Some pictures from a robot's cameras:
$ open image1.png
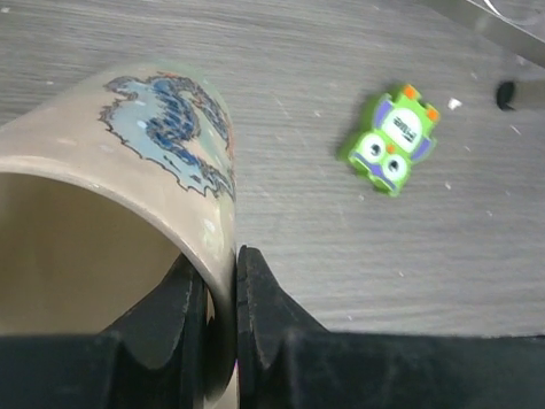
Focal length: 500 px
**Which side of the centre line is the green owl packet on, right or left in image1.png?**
Right

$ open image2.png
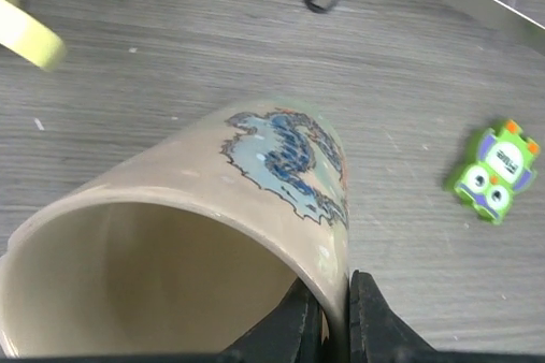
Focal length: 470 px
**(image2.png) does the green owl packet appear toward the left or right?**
Right

